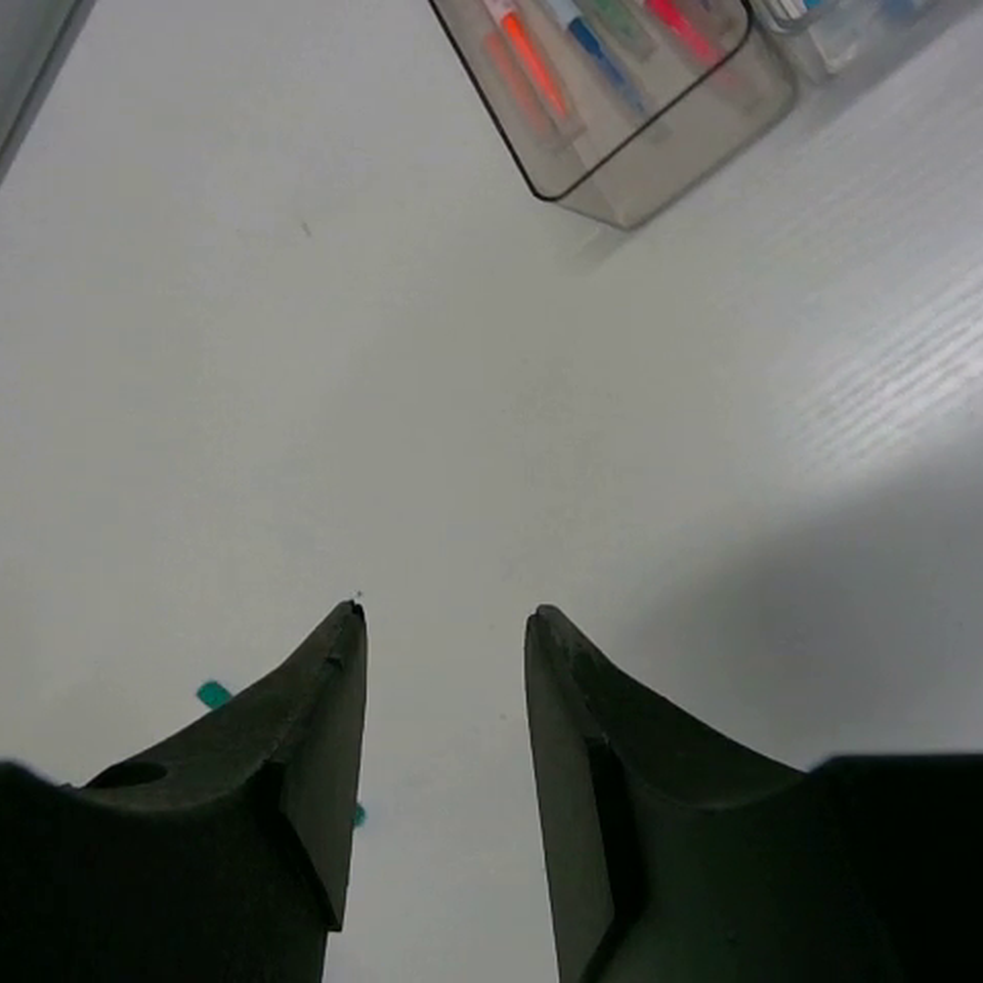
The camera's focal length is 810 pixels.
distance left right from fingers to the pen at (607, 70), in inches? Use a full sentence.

The lateral shift required before the jaws line up with the pen at (607, 70) is 2.3 in to the right.

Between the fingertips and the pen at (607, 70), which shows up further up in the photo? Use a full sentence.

The pen at (607, 70) is further up in the photo.

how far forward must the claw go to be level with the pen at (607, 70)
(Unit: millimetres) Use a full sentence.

To be level with the pen at (607, 70), the gripper must still advance 230 mm.

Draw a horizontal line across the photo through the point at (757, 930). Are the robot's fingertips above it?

Yes.

